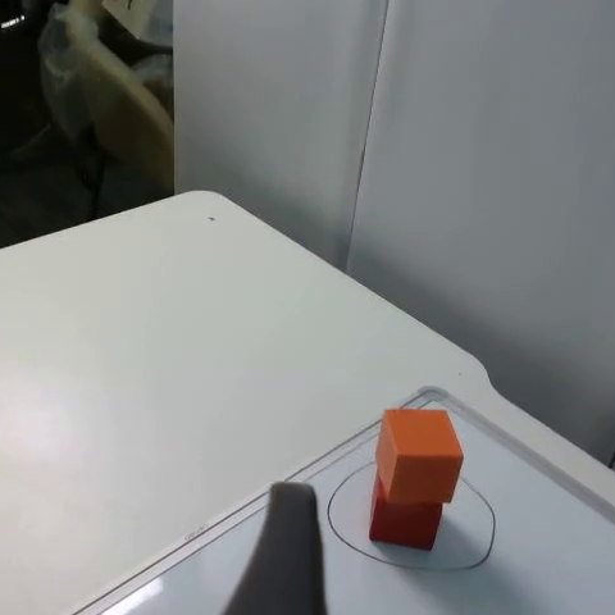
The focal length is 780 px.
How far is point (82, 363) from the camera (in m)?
0.783
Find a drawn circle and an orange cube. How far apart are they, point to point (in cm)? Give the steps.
Drawn circle: pixel (467, 532), depth ≈ 63.6 cm
Orange cube: pixel (418, 445), depth ≈ 56.6 cm
Gap in the image plane ≈ 9.7 cm
Depth gap = 63.6 - 56.6 = 7.0 cm
Distance = √(gap in the image plane² + depth gap²) = √(9.7² + 7.0²) = 12.0 cm
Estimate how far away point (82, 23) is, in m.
2.030
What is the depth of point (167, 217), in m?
1.037
